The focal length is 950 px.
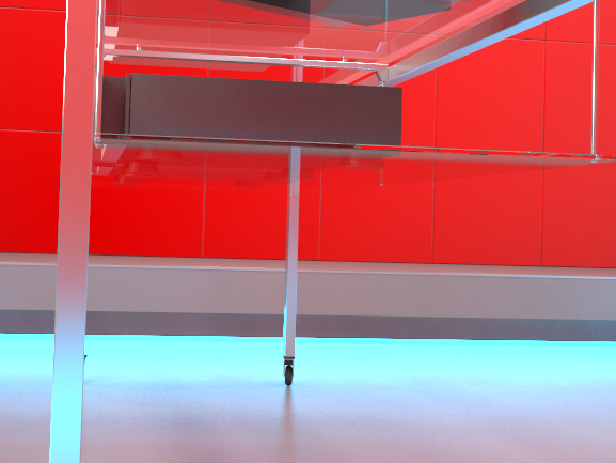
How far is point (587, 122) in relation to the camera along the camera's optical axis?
4.33 meters

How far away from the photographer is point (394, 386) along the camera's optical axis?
2.46 m

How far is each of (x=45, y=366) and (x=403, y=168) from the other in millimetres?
1646

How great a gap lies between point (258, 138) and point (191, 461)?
0.71m

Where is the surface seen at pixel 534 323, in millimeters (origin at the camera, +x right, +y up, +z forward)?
(834, -338, 3628)

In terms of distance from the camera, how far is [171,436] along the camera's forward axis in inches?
69.9

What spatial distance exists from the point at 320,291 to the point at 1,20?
174cm

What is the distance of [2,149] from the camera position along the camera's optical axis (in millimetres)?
3738

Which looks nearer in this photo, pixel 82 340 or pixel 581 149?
pixel 82 340

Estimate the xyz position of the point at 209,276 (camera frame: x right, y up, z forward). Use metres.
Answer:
(-0.33, -0.15, 3.14)

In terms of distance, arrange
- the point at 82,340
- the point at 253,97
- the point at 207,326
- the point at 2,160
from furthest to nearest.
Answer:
the point at 2,160
the point at 207,326
the point at 253,97
the point at 82,340

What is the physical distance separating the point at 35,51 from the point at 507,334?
2156 millimetres

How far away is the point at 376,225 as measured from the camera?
411 centimetres

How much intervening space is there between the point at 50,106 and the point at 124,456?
246 centimetres

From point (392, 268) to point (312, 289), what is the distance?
43 cm

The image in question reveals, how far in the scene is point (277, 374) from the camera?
8.39 ft

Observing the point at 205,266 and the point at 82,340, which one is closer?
the point at 82,340

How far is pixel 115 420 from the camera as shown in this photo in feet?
6.19

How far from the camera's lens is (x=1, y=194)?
3740 mm

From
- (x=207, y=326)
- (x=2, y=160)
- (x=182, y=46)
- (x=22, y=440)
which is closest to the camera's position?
(x=182, y=46)

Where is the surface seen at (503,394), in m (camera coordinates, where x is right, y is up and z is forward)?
(0.48, -0.40, 2.42)

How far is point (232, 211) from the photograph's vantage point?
3.96 m

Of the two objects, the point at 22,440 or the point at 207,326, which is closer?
the point at 22,440
